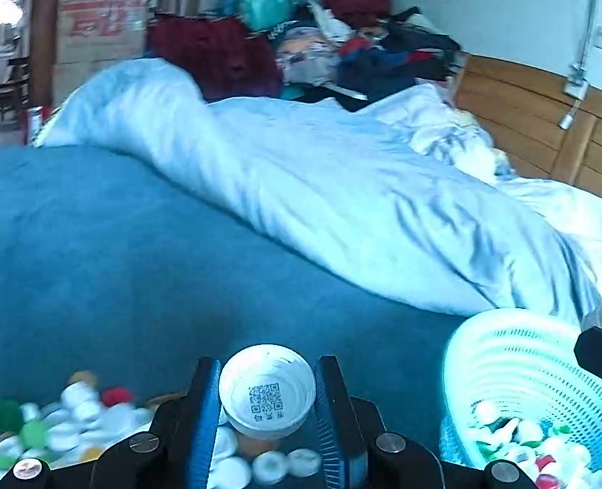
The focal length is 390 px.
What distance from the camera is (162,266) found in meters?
0.595

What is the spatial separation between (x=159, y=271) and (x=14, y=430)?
13.92 inches

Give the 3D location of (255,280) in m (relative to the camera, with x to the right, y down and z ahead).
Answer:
(-0.073, 0.057, 0.617)

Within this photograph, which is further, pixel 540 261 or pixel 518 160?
pixel 518 160

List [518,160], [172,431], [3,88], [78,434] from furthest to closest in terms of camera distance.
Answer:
1. [3,88]
2. [518,160]
3. [78,434]
4. [172,431]

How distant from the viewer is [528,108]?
4.353 feet

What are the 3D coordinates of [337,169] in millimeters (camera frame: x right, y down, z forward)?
(90, -180, 925)

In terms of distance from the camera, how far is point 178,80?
990 millimetres

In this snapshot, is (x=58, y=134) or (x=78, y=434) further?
(x=58, y=134)

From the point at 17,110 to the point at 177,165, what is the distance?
3.616 meters

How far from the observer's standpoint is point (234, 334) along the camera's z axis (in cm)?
49.2

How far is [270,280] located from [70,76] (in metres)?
1.358

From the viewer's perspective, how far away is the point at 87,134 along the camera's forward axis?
1.054m

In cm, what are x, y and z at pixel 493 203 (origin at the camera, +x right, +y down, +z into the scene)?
(42.6, -9.6, 78.5)

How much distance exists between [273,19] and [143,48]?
0.639 meters

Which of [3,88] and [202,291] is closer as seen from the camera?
[202,291]

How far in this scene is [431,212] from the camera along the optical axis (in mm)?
771

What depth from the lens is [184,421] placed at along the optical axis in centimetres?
8.3

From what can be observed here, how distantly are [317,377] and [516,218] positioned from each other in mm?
787

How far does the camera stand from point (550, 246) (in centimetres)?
68.5

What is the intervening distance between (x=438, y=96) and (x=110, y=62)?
53.61 inches

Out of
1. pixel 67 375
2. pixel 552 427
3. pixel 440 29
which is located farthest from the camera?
pixel 440 29

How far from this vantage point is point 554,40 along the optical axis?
1183mm
